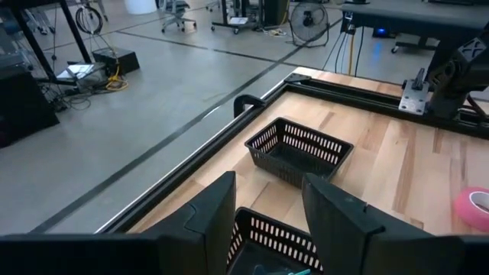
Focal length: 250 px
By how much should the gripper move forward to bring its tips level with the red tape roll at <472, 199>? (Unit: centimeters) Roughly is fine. 22 cm
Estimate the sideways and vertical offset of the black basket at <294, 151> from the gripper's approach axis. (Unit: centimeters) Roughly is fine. right by 8 cm, down by 13 cm
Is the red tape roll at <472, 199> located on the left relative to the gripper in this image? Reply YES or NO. NO
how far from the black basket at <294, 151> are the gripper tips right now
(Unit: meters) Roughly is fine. 0.39 m
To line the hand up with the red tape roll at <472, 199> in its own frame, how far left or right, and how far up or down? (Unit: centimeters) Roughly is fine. right by 33 cm, down by 16 cm
